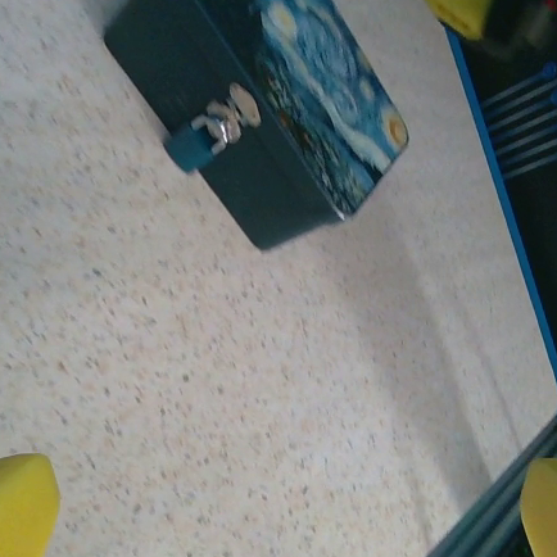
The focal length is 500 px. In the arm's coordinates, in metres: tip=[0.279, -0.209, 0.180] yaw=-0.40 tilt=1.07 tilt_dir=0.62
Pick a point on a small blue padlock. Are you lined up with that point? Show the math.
Small blue padlock: at (191, 143)
Spot straight below the gripper: (11, 482)
Error right in the image ≈ 0.056 m
Error up in the image ≈ 0.190 m
Image right, in the arm's axes = (cos(yaw), sin(yaw)) = (cos(-0.40), sin(-0.40)) = (0.921, -0.389)
Image up, in the arm's axes = (-sin(yaw), cos(yaw)) = (0.389, 0.921)
Move = error right * image right + error up * image up = 0.056 * (0.921, -0.389) + 0.190 * (0.389, 0.921) = (0.125, 0.153) m
Target = tip + move = (0.279, -0.209) + (0.125, 0.153) = (0.404, -0.056) m
Length of the move = sqrt(0.125^2 + 0.153^2) = 0.198 m
Lined up (within 0.02 m)? 0.198 >= 0.02, so no
